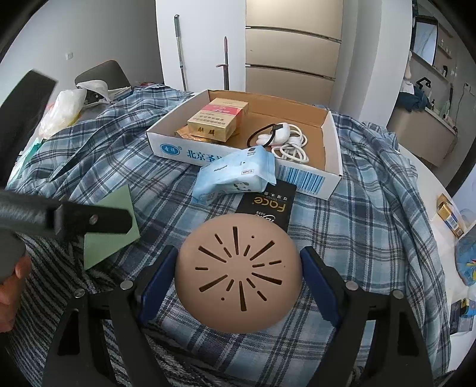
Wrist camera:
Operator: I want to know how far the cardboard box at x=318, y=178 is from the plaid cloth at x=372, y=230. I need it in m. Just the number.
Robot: 0.092
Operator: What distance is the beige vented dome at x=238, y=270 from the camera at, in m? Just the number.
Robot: 0.102
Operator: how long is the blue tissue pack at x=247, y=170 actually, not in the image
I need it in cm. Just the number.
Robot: 7.7
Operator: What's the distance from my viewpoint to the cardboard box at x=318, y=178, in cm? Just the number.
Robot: 17.3
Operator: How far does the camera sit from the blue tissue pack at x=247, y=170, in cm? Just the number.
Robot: 14.7
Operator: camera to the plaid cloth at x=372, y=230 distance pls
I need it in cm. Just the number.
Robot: 16.4
